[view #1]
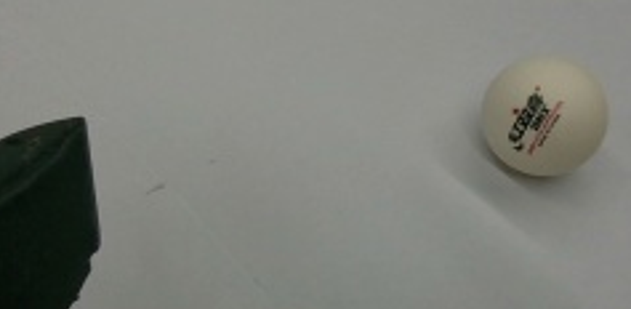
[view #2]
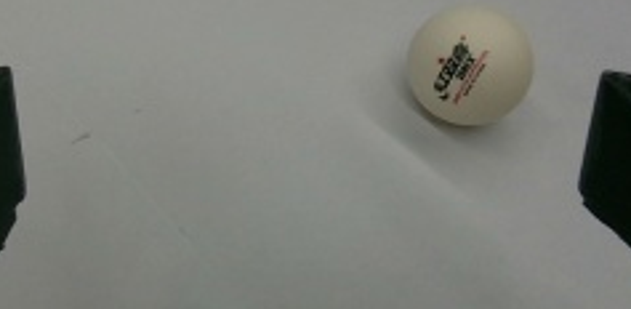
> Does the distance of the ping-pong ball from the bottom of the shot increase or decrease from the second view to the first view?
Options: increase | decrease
decrease
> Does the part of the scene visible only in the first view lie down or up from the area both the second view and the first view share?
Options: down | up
up
